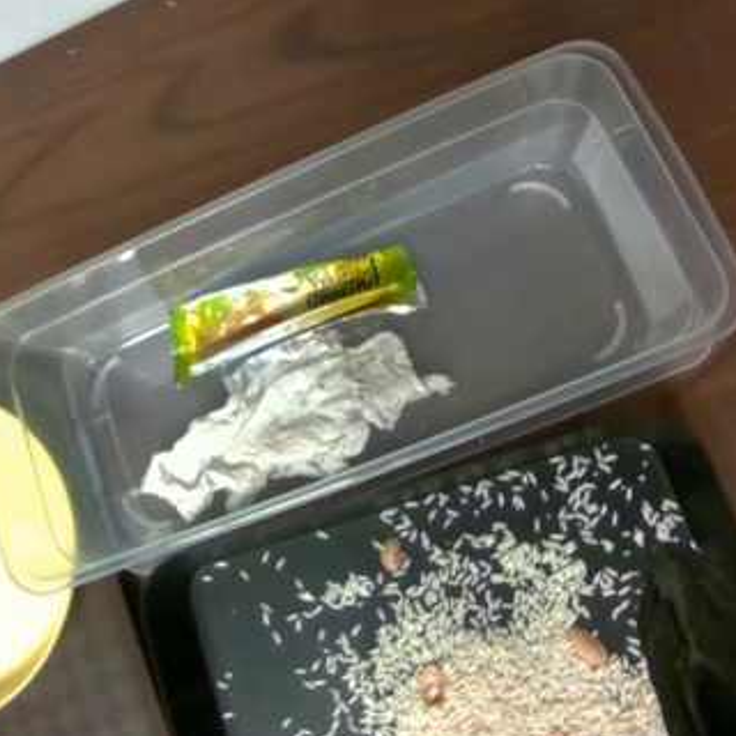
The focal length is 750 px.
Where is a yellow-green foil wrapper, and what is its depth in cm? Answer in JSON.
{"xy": [247, 316], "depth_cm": 39.8}
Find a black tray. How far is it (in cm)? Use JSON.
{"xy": [173, 631], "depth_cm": 39.9}
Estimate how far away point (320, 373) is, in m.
0.383
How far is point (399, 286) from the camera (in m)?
0.382
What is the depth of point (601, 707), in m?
0.338
